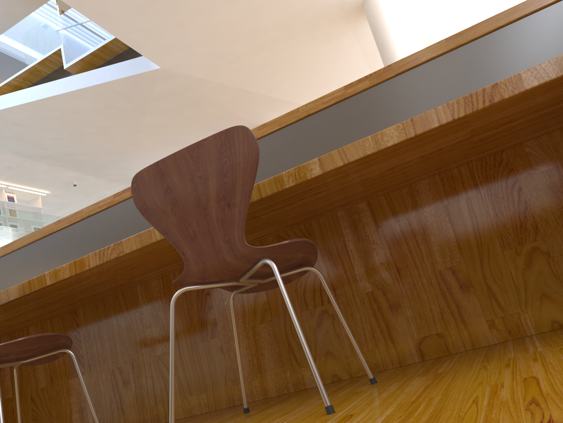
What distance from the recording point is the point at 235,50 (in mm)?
5565

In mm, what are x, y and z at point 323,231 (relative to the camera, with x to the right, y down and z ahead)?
(150, 73, 1763)

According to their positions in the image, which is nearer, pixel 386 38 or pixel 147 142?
pixel 386 38

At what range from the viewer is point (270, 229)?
1733 mm

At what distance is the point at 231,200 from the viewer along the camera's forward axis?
3.88 ft

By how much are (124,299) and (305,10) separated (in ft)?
12.9

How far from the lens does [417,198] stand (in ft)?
5.38

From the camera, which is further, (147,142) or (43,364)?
(147,142)

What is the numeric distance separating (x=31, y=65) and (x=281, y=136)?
607 centimetres

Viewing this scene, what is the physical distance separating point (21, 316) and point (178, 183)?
50.2 inches

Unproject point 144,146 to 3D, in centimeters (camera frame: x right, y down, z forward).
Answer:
(-242, -115, 862)

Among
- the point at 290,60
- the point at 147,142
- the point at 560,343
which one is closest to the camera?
the point at 560,343

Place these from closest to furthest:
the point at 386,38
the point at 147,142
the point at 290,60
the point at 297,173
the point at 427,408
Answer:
the point at 427,408 < the point at 297,173 < the point at 386,38 < the point at 290,60 < the point at 147,142

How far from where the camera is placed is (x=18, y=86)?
699 cm

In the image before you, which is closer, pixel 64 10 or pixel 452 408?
pixel 452 408

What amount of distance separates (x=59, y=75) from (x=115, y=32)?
8.06 feet

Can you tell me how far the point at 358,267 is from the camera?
1.69 metres

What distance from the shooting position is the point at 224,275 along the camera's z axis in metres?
1.23

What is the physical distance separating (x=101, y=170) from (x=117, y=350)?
344 inches

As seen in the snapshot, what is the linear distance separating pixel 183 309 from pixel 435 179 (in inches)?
42.9

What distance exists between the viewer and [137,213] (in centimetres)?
220

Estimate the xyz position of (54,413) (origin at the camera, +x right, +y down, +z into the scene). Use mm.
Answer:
(-1014, 898, 2174)

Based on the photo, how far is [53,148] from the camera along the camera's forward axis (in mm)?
8643
